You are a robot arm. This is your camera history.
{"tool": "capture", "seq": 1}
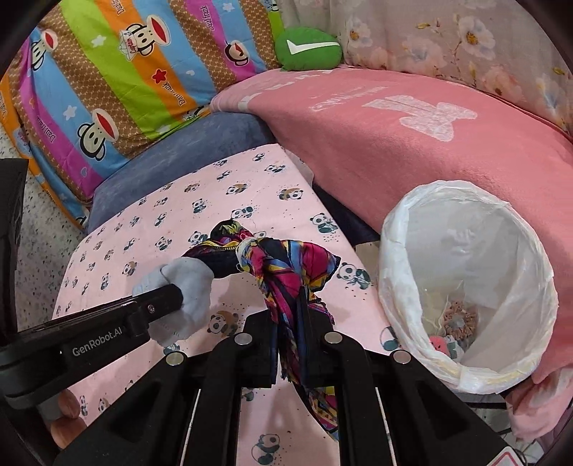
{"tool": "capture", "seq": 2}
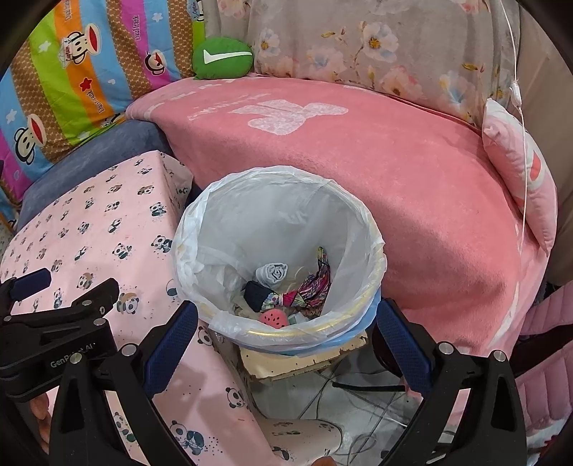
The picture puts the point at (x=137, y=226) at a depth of 281 mm.
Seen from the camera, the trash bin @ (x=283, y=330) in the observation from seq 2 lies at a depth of 182 mm.
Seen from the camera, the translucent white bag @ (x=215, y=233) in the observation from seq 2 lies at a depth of 328 mm.
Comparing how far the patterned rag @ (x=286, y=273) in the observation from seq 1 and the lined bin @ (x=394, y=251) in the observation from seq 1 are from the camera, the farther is the lined bin.
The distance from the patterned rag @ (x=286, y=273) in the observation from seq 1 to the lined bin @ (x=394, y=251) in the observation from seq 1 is 133 mm.
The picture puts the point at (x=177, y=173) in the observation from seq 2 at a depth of 569 mm.
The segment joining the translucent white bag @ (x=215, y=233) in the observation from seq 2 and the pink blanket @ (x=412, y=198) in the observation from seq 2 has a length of 297 mm.
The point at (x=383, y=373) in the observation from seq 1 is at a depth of 66 mm.
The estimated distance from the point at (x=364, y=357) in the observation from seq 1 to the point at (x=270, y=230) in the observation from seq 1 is 227 mm.
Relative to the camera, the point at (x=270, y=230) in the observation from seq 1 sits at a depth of 281 mm.
